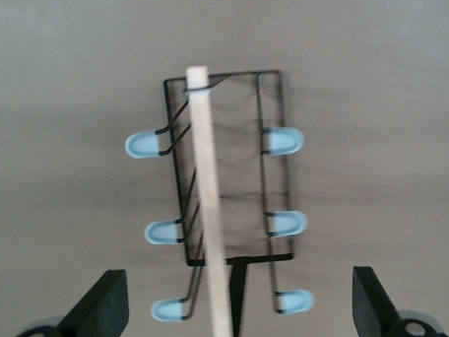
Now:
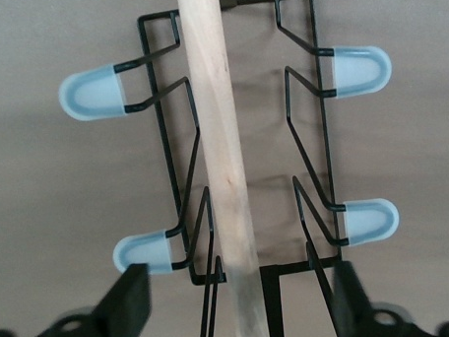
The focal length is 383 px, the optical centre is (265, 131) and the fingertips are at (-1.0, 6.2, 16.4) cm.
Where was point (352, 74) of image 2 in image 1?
[279, 143]
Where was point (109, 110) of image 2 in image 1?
[150, 153]
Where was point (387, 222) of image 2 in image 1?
[297, 225]
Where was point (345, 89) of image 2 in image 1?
[275, 150]
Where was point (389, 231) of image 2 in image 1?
[298, 230]
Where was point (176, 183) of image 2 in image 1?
[181, 192]
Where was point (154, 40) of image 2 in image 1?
[173, 94]
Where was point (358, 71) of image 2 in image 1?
[282, 141]
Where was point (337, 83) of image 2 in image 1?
[270, 147]
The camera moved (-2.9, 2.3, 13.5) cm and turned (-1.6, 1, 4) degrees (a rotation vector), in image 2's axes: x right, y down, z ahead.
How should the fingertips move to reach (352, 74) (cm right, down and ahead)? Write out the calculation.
Same point in image 1: (279, 143)
Lens distortion: small
With the camera's turn undone = (279, 143) rotated by (1.6, -1, -4) degrees = (273, 132)
Shift in x = 273 - 352 = -79 px
Pixels from centre = 273 - 265 = 8 px
Depth = (focal length * move right - pixels from centre * move ahead) / shift = (383 * (-2.9) - 8 * 13.5) / (-79) = (-1110.7 - 108) / (-79) = -1218.7 / (-79) = 15.4 cm
Right of the camera = (x - centre x) * depth / focal length = (352 - 265) * 15.4 / 383 = 3.5 cm
Down from the camera = (y - centre y) * depth / focal length = (74 - 131) * 15.4 / 383 = -2.3 cm
From the fingertips = (right, down, depth) - fingertips = (3.5, -2.3, 15.4) - (-1.0, 6.2, 16.4) = (4.5, -8.5, -1.0) cm
Is that point where the fingertips would close? no
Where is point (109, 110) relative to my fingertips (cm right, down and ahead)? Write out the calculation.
Same point in image 1: (150, 153)
Lens distortion: small
With the camera's turn undone = (150, 153) rotated by (1.6, -1, -4) degrees = (144, 151)
Shift in y = 151 - 110 = 41 px
Pixels from centre = 151 - 131 = 20 px
Depth = (focal length * move down - pixels from centre * move ahead) / shift = (383 * 2.3 - 20 * 13.5) / 41 = (880.9 - 270) / 41 = 610.9 / 41 = 14.9 cm
Right of the camera = (x - centre x) * depth / focal length = (109 - 265) * 14.9 / 383 = -6.1 cm
Down from the camera = (y - centre y) * depth / focal length = (110 - 131) * 14.9 / 383 = -0.8 cm
From the fingertips = (right, down, depth) - fingertips = (-6.1, -0.8, 14.9) - (-1.0, 6.2, 16.4) = (-5.1, -7.0, -1.5) cm
Is that point where the fingertips would close? no
